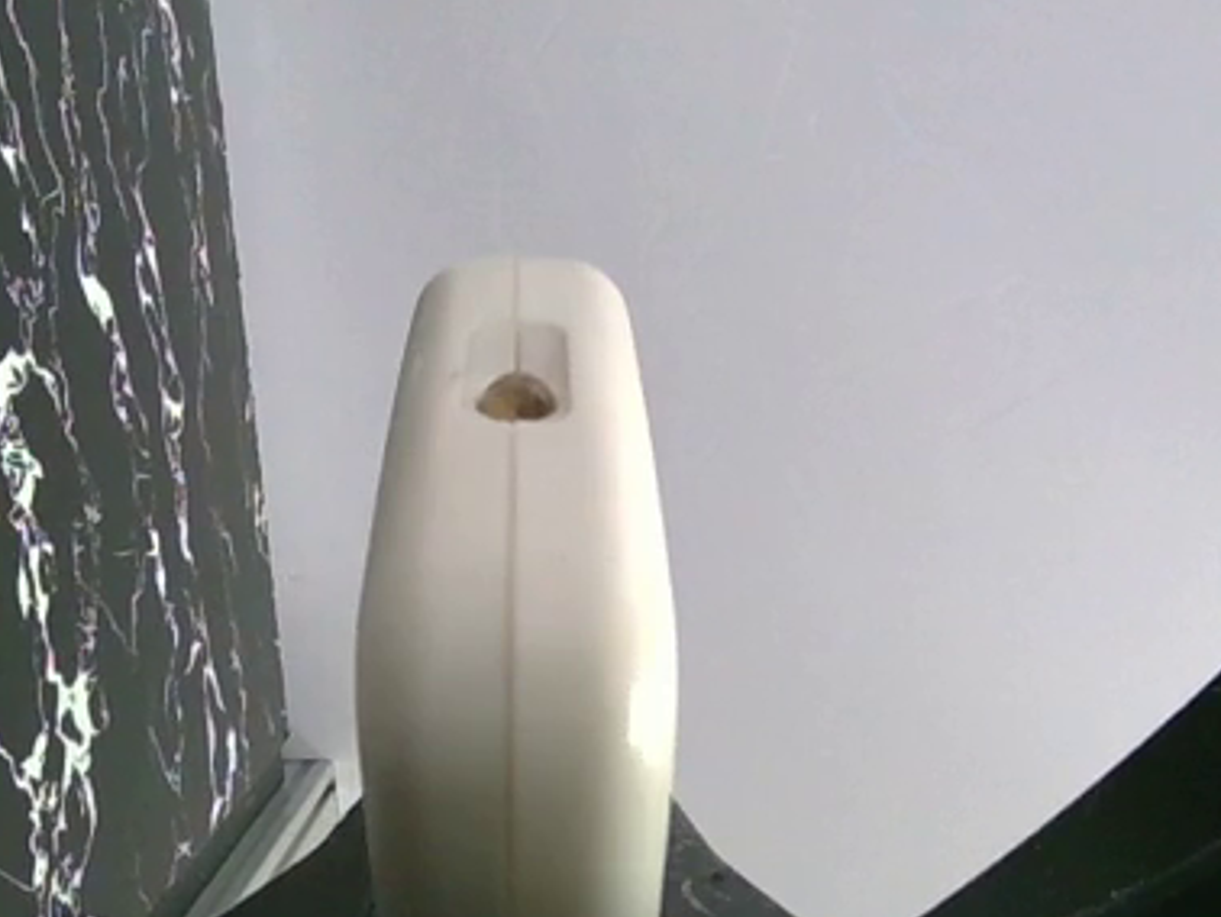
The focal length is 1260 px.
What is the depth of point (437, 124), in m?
0.672
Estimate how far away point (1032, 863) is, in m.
0.176
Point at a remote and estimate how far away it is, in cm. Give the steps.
Location: (511, 686)
Edge pixels: (366, 818), (667, 818)
Size in pixels = 667 − 366 = 301 px
Real size ≈ 1.7 cm
Depth = focal length × real size ÷ size in pixels = 1260 × 1.7 ÷ 301 = 7.1 cm
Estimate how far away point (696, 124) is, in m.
0.664
